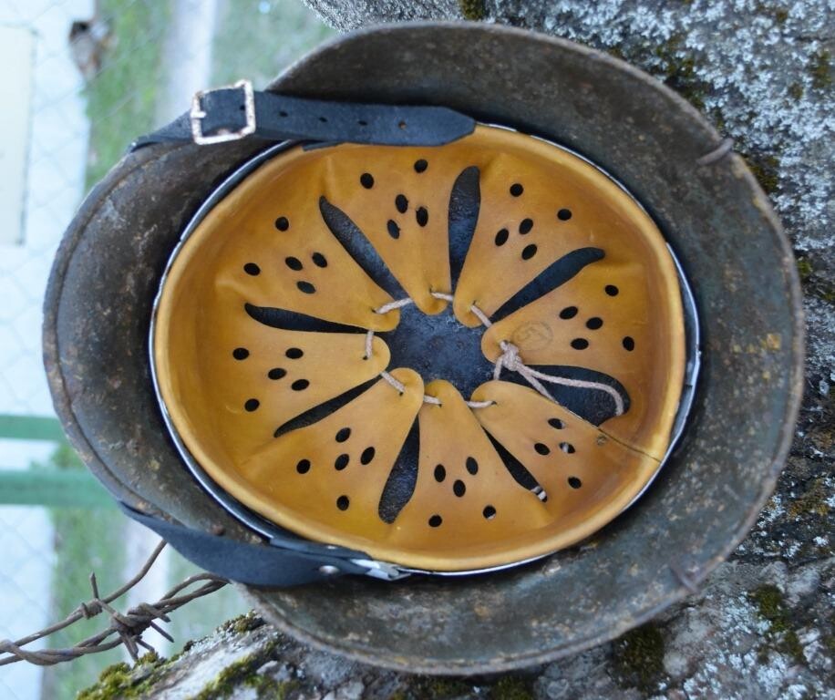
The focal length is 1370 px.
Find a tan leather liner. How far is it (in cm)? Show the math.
Location: (372, 429)
Edges: (157, 338), (682, 360)
Apparent size = √((682 − 157)² + (360 − 338)²) = 525 px
Actual size ≈ 21.3 cm
Distance = focal length × actual size / apparent size = 1370 × 21.3 / 525 = 55.6 cm
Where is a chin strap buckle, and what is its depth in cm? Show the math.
Location: (223, 132)
Edges: (191, 131), (254, 99)
Apparent size = √((254 − 191)² + (131 − 99)²) = 71 px
Actual size ≈ 2.5 cm
Distance = focal length × actual size / apparent size = 1370 × 2.5 / 71 = 48.2 cm
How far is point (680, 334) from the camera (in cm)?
52.3
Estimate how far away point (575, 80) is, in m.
0.49
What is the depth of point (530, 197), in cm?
55.1
